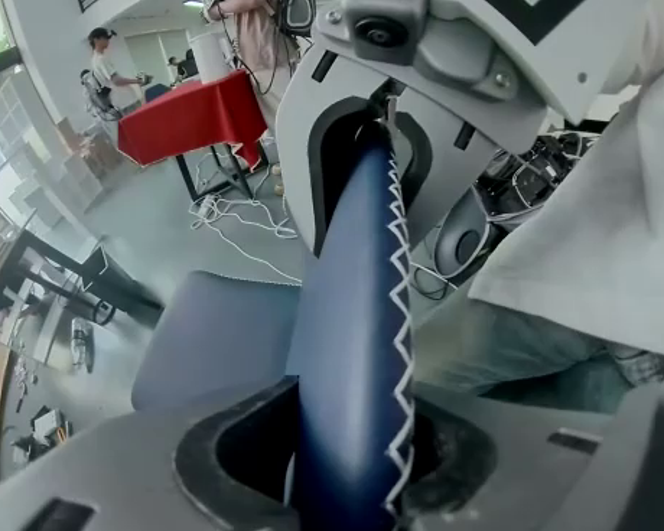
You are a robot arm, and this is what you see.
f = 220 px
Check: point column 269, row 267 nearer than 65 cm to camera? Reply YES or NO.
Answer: NO.
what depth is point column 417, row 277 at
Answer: Around 106.6 cm.
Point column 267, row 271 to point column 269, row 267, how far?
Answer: Around 2.5 cm.
